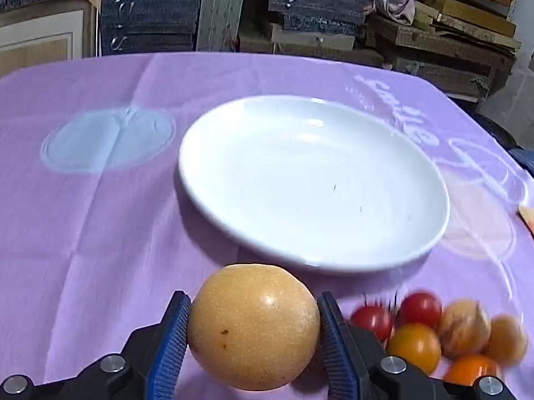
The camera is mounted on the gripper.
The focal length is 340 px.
> What is the distance between the camera and the round yellow pear?
About 0.096 m.
> Would a ruler show the round yellow pear as wider than 0.022 m?
Yes.
> What distance separates the white plate from the camera?
About 0.395 m.
